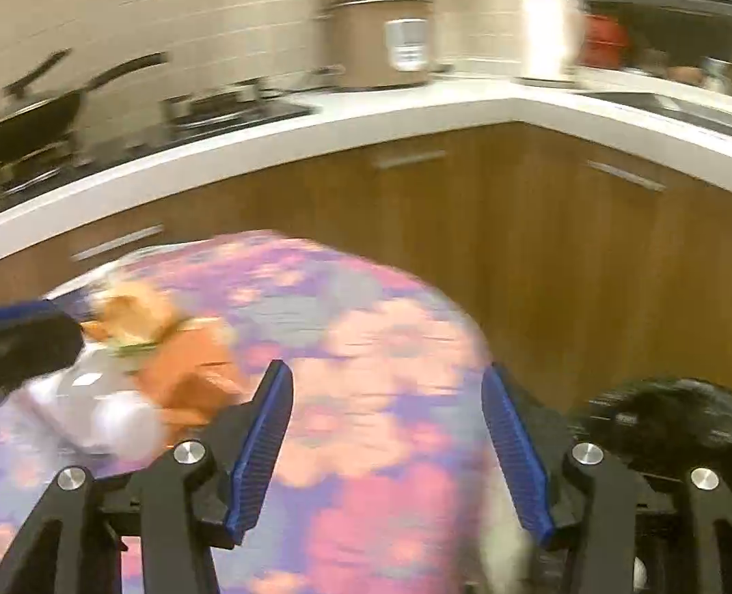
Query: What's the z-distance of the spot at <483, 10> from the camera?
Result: 41.8 in
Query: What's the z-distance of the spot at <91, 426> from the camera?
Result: 8.7 in
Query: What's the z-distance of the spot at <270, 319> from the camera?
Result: 14.9 in
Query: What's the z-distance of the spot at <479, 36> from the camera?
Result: 44.5 in
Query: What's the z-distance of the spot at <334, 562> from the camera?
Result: 7.5 in
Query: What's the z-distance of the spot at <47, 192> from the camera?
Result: 20.2 in
